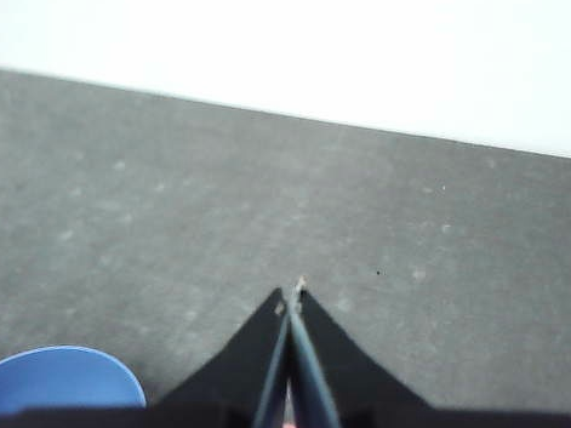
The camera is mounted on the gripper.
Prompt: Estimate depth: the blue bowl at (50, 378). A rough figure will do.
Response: 41 centimetres or so.

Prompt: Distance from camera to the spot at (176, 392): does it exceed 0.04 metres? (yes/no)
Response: Yes

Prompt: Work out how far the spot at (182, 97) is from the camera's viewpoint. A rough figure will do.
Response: The camera is 87 centimetres from the spot at (182, 97).

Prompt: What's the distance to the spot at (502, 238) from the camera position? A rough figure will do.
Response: The camera is 60 centimetres from the spot at (502, 238).

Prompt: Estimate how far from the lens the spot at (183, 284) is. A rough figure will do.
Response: Estimated at 55 centimetres.

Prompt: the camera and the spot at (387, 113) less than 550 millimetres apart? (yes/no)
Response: No

